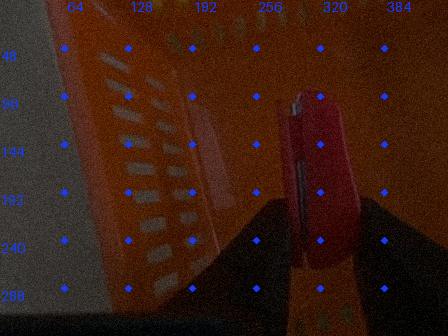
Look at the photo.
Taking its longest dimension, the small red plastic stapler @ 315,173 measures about 3.8 centimeters.
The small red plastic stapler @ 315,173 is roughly 1.5 centimeters across.
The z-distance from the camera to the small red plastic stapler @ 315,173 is 9.4 centimeters.
